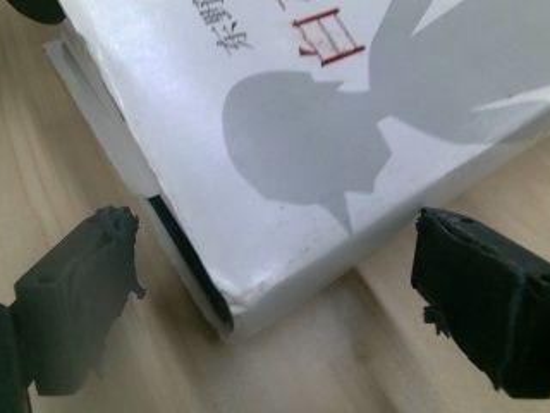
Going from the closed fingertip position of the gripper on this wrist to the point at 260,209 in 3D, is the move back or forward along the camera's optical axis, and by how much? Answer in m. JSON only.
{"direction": "back", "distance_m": 0.032}

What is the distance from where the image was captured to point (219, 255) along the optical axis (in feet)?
0.25

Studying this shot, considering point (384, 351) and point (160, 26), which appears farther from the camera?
point (384, 351)

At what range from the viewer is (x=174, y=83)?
85 mm

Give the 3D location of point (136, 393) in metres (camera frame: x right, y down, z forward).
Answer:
(-0.036, 0.049, 0.094)

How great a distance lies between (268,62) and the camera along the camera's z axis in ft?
0.30

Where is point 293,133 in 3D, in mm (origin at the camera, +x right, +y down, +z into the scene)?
(4, -17, 88)

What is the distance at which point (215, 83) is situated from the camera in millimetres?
87

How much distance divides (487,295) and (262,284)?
0.04 m

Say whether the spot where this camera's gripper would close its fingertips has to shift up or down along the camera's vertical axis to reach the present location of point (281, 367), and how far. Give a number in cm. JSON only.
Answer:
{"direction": "down", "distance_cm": 3.6}

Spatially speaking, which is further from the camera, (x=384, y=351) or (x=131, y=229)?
(x=384, y=351)

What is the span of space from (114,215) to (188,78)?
0.04m

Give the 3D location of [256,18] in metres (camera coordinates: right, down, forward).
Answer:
(-0.005, -0.048, 0.095)

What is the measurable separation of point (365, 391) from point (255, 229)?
0.06 metres

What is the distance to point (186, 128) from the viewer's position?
82 millimetres

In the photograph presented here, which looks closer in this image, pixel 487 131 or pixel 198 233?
pixel 198 233

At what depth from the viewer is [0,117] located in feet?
0.43

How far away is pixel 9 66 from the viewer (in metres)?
0.14

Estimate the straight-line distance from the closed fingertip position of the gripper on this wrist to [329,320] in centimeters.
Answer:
3.1

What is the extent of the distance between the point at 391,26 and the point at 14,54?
15.1cm

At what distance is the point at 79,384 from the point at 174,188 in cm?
4.1

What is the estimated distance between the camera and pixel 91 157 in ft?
0.42

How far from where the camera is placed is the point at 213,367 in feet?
0.33

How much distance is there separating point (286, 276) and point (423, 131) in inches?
1.99

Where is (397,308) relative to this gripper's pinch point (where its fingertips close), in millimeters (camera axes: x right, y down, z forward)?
(39, 23, 6)
